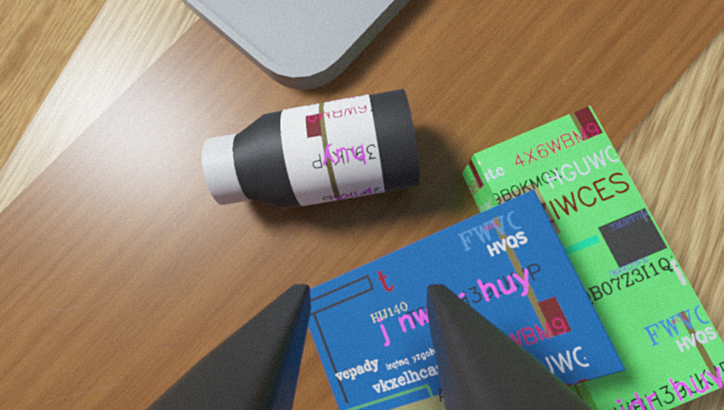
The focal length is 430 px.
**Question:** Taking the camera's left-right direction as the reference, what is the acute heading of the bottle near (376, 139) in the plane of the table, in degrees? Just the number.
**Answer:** 9

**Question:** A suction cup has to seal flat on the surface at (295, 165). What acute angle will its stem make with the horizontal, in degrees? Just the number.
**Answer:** 65

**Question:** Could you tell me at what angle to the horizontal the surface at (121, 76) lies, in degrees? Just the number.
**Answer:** 0

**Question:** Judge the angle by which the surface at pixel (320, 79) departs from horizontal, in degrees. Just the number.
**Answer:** 90

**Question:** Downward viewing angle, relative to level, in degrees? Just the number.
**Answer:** 79

